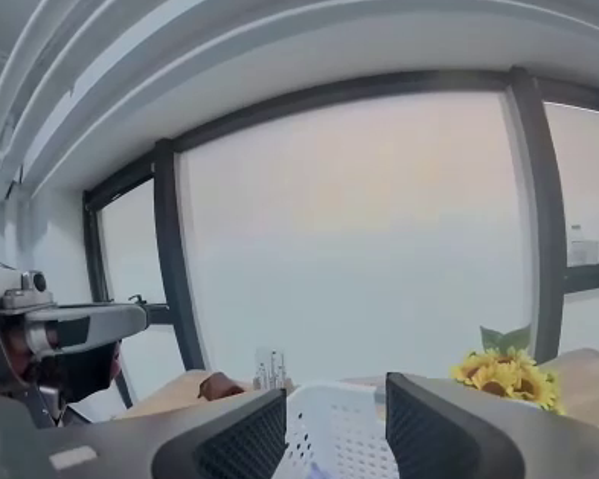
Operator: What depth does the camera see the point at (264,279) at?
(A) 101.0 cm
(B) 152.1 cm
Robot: A
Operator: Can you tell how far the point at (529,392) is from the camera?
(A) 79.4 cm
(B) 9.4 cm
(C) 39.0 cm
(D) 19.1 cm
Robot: D
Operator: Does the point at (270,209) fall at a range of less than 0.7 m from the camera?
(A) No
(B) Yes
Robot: A
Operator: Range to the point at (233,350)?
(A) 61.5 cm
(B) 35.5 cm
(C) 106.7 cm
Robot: C
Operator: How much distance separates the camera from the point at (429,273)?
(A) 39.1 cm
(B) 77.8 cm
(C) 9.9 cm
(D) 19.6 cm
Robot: B
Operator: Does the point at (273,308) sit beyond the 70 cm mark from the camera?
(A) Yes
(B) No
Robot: A
